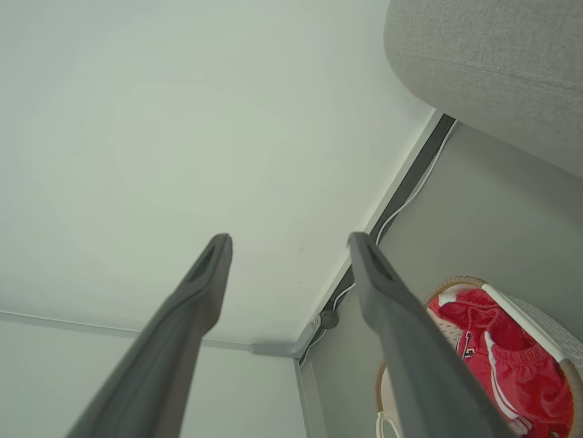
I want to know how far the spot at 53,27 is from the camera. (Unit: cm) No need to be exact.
45 cm
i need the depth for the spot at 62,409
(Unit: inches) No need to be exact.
24 in
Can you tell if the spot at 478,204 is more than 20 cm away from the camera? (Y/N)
Y
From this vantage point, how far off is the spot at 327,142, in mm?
637 mm
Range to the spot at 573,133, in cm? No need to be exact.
18 cm
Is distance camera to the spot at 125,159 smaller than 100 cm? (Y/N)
Y
